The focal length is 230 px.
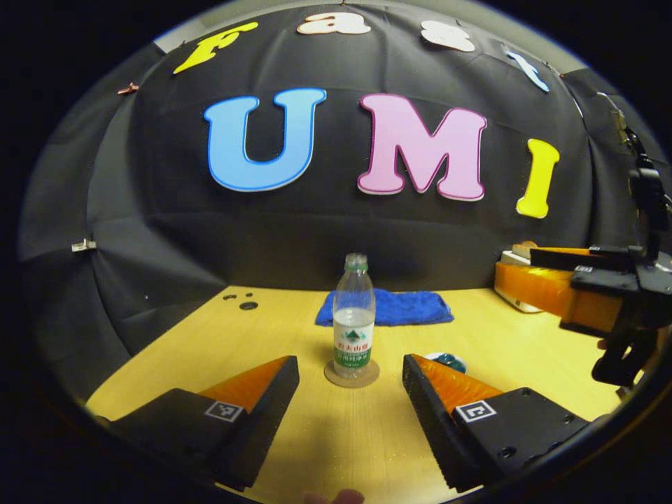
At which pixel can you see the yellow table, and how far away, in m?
(212, 336), 0.420 m

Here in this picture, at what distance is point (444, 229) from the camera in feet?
1.814

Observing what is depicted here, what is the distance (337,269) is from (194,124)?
2.115ft

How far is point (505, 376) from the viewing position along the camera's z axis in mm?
258

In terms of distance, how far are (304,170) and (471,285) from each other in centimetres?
63.4

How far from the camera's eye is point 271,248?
59.5 cm

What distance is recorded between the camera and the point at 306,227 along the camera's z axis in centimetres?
56.2

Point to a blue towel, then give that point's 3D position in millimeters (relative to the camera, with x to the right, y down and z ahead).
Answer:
[387,308], at (129, 161, 536)

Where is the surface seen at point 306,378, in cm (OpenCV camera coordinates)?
(-5.2, 24.3, 32.4)

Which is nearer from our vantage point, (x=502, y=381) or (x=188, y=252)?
(x=502, y=381)

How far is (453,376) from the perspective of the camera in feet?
0.327

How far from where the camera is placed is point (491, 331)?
407mm

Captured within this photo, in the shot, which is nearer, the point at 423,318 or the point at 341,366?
the point at 341,366

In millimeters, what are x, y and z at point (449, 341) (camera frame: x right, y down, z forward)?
(240, 218, 399)

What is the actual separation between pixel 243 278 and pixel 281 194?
1.037ft

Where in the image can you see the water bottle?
(353,322)

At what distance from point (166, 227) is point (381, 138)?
0.687 meters

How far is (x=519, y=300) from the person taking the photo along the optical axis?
0.473 metres

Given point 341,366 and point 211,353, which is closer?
point 341,366

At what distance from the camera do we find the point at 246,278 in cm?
64.4
